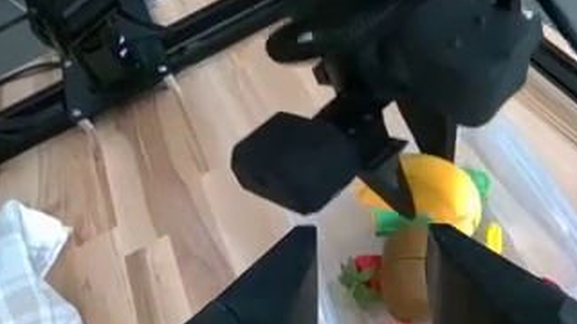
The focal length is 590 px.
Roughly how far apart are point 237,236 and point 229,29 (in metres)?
0.288

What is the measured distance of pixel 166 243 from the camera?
0.526 metres

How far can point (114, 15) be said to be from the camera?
66.5 centimetres

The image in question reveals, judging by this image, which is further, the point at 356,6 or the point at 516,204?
the point at 516,204

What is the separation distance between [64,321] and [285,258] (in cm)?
42.4

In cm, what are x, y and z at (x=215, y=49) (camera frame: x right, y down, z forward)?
(-8.4, -13.2, 68.8)

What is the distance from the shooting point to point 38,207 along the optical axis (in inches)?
24.18

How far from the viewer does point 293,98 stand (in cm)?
59.7

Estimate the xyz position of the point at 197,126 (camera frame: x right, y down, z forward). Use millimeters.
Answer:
(-94, -37, 615)

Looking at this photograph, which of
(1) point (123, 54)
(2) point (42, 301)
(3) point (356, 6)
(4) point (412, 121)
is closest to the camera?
(3) point (356, 6)

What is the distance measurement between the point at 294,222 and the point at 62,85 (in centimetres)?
37.8

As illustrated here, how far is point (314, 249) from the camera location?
98mm

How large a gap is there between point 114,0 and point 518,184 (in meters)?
0.442

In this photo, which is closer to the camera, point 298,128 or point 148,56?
point 298,128

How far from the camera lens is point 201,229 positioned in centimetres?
52.3

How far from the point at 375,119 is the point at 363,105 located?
1.2cm

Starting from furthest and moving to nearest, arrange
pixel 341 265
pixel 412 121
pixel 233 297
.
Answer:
1. pixel 341 265
2. pixel 412 121
3. pixel 233 297

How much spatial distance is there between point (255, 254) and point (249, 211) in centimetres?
4.6

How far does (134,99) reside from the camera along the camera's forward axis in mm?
680

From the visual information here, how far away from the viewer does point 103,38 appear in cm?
64.8

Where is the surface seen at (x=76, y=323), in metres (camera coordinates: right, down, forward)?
(-0.168, 0.129, 0.479)

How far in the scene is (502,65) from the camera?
0.827ft

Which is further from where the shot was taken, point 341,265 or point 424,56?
point 341,265
